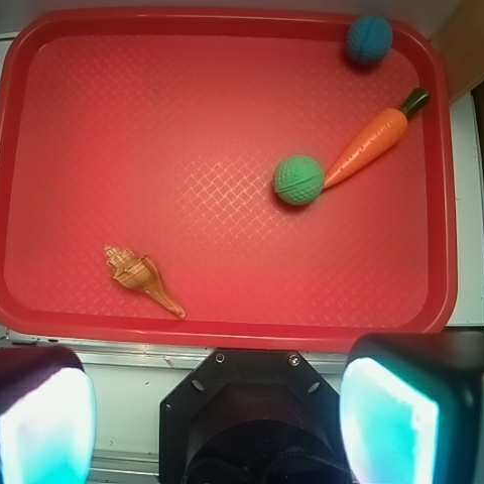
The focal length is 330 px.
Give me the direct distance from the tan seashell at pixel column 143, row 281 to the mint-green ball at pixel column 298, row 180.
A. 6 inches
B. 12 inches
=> A. 6 inches
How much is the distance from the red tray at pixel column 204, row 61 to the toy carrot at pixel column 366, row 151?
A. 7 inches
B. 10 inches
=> A. 7 inches
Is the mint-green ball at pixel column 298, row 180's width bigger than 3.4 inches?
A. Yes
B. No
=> B. No
